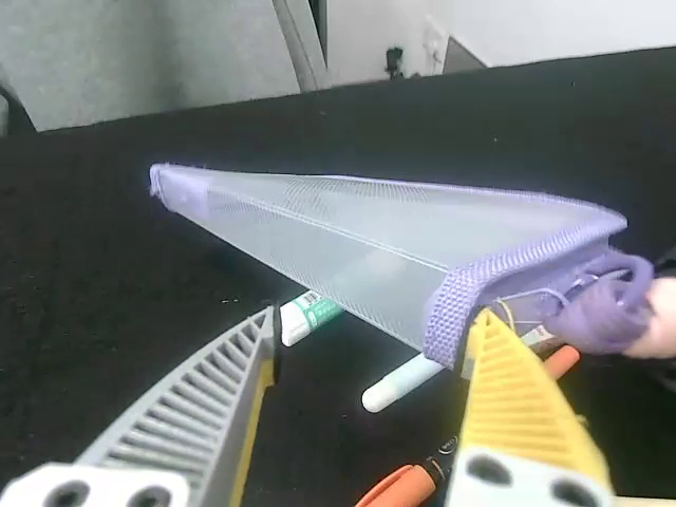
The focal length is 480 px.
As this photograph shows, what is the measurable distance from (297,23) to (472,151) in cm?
23.1

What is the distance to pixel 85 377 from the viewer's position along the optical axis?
25.2 cm

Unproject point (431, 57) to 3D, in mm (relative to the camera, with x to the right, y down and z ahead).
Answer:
(232, -419, 1068)

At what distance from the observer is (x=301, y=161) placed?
356mm

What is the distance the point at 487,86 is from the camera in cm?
40.1

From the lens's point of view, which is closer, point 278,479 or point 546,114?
point 278,479

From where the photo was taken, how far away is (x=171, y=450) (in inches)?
3.20

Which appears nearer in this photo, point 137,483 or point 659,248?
point 137,483

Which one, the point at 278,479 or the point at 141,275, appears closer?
the point at 278,479

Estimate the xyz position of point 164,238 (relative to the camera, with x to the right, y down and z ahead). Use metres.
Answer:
(-0.109, -0.006, 0.322)

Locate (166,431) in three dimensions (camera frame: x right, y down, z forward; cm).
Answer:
(-2.8, 3.3, 8.5)

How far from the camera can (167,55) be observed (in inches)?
16.11

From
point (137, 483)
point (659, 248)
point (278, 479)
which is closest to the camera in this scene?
point (137, 483)

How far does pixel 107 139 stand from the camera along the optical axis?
14.75 inches

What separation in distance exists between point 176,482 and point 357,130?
0.332 m

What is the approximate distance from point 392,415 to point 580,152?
0.851ft

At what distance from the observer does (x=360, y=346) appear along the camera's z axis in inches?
10.19

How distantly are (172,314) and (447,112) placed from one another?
257mm

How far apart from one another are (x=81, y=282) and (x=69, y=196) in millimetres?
78

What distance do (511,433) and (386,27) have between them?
1215 millimetres

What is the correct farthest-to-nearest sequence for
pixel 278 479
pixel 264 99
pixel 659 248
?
pixel 264 99
pixel 659 248
pixel 278 479

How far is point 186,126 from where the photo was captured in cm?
38.1

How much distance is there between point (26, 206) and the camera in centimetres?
33.7
